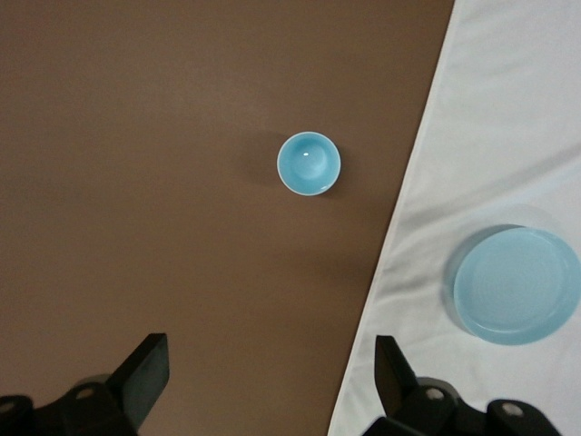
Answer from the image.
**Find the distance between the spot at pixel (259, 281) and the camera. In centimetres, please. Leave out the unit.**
54.8

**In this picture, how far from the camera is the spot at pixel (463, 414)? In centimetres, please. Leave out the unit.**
10.1

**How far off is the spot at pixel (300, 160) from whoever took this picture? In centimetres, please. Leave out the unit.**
49.6

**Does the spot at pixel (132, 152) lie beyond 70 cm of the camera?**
Nope.

